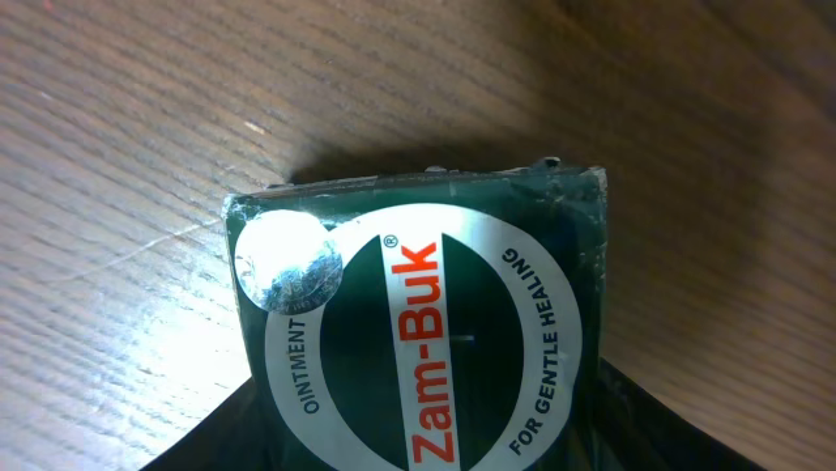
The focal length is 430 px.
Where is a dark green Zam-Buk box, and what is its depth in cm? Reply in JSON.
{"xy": [419, 279], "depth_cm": 6.6}
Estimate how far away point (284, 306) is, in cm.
6.7
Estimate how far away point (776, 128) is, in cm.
10.2
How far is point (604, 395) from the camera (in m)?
0.07
